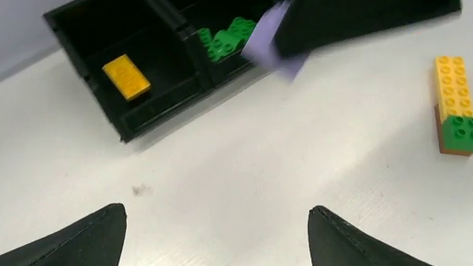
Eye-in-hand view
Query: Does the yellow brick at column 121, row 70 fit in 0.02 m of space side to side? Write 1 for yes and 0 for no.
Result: 0
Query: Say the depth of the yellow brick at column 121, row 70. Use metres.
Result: 0.440 m.
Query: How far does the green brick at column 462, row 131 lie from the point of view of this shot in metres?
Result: 0.369 m.
